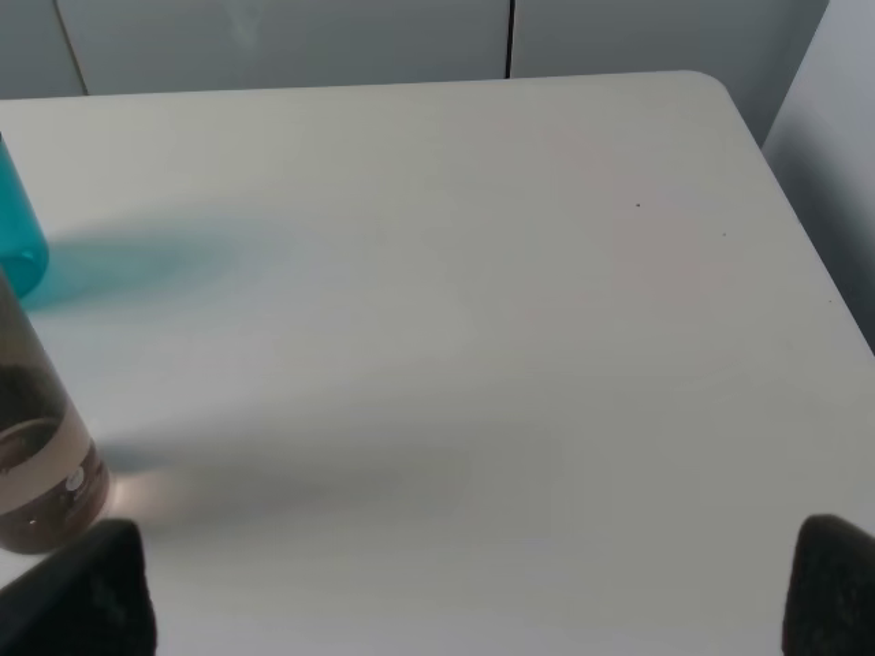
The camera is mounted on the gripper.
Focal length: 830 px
If you guide a person facing the camera toward the bottle located at (34, 450) by clock directions, with 12 straight ahead, is it closer to 3 o'clock or 9 o'clock?
Answer: 3 o'clock
After spinning the image a full circle, would the teal cup located at (18, 233) lie left or right of centre?
Answer: left
